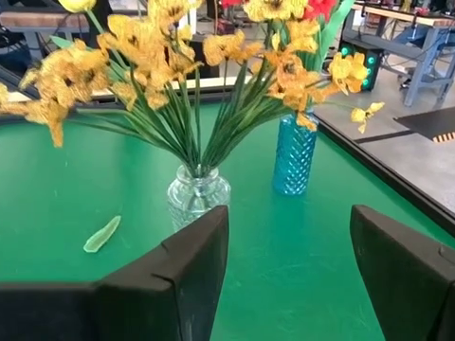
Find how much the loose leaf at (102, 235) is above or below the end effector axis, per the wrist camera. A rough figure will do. 16 cm down
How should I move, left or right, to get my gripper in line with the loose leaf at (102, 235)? Left
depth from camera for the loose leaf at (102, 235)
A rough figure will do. About 39 cm
